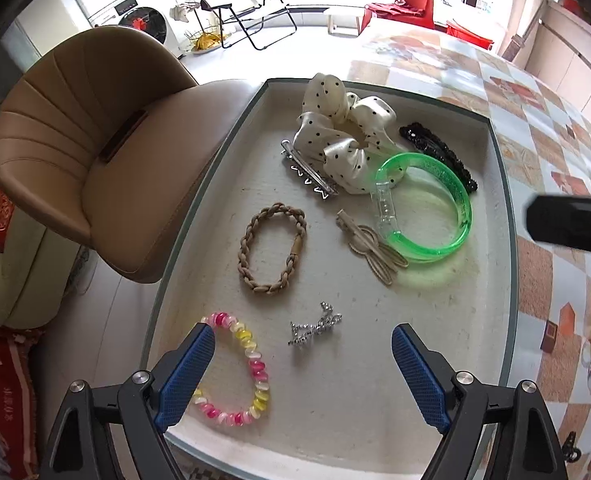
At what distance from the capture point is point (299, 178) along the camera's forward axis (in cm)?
18.6

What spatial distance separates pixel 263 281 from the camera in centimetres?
16.0

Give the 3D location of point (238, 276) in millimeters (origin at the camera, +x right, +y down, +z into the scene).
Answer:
(-38, 24, 163)

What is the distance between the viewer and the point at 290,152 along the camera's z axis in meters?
0.18

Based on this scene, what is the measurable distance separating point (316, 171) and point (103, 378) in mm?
1147

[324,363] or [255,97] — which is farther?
[255,97]

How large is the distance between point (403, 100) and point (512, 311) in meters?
0.18

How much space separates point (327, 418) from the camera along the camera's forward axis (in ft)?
0.40

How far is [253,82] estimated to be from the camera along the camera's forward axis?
477 millimetres

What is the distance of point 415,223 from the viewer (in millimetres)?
160

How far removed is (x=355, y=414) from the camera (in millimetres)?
120

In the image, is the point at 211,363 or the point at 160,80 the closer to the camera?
the point at 211,363

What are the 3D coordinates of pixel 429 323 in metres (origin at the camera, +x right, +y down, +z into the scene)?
(0.084, 0.051, 0.134)

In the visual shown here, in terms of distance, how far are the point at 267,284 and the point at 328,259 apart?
0.04 meters

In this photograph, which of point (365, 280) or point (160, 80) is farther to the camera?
point (160, 80)

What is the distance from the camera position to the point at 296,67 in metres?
1.21

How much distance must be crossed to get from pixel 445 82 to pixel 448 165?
6.45 inches

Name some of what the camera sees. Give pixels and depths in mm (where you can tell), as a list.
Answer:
- pink-yellow bead bracelet [243,374]
- shallow grey tray [499,224]: 136 mm
- polka-dot scrunchie [341,135]: 173 mm
- black clip [438,151]: 173 mm
- beige hair tie [371,248]
- braided brown band [274,248]
